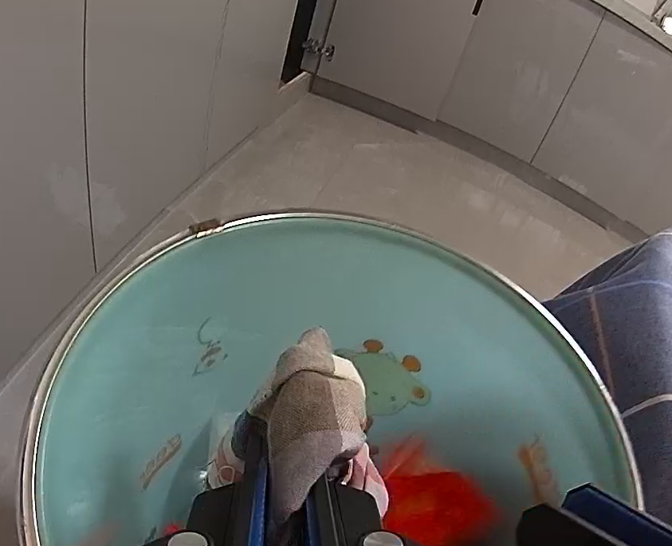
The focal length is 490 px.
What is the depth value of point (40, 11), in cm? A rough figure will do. ~41 cm
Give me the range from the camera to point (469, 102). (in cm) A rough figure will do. ~160 cm
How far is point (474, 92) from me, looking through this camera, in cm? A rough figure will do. ~157 cm
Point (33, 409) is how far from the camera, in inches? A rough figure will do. ~5 in
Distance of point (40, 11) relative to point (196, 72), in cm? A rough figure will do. ~44 cm
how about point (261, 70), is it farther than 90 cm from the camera yes
